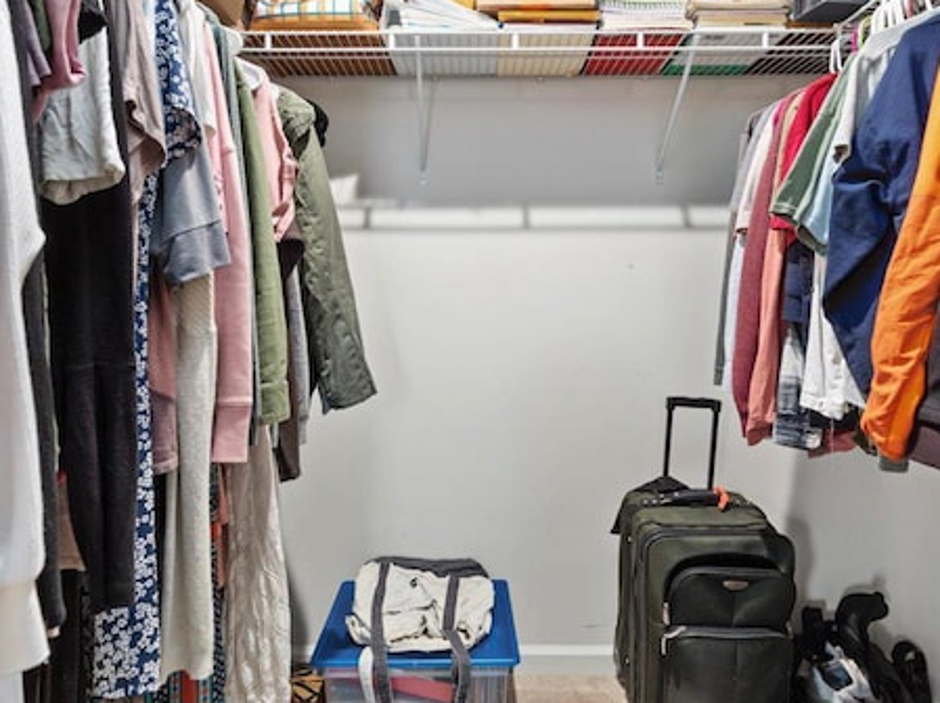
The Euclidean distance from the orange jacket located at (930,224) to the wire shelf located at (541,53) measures 1.2 meters.
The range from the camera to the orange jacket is 1.3 meters.
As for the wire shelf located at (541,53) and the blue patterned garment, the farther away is the wire shelf.
